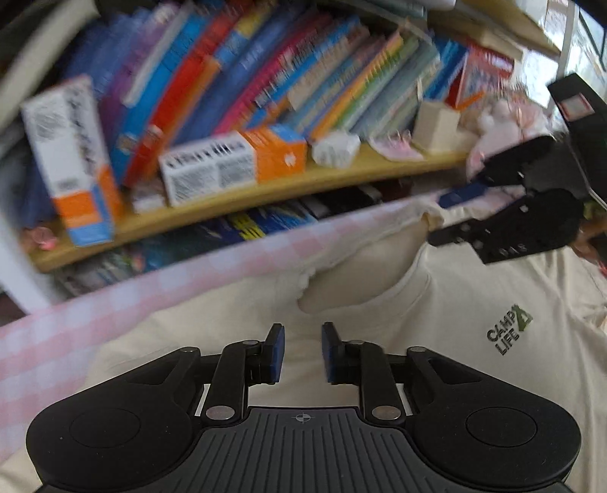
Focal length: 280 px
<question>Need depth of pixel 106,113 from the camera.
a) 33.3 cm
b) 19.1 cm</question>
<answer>b)</answer>
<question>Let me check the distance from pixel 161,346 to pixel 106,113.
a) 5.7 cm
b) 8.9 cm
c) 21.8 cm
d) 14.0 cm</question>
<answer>c)</answer>
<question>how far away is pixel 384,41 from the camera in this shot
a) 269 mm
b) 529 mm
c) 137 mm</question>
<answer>a)</answer>
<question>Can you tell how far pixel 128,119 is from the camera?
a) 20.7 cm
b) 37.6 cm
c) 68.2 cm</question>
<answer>a)</answer>
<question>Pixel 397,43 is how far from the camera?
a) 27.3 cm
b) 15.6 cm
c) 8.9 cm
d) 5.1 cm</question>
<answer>a)</answer>
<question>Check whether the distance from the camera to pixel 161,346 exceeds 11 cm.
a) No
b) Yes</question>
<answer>b)</answer>
